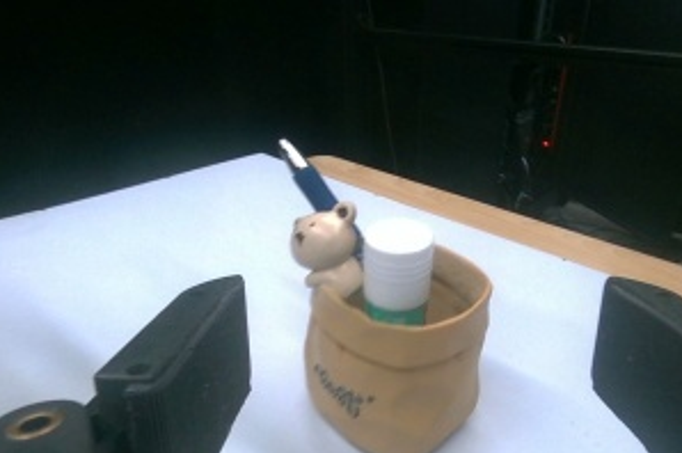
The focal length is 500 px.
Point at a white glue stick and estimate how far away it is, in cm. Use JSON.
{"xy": [397, 268], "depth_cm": 17.6}
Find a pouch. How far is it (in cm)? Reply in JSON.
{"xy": [394, 367], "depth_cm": 19.0}
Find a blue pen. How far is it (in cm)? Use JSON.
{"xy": [305, 177], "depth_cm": 21.9}
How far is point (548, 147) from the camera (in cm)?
194.2
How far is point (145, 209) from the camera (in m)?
0.47
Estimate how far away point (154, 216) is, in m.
0.46
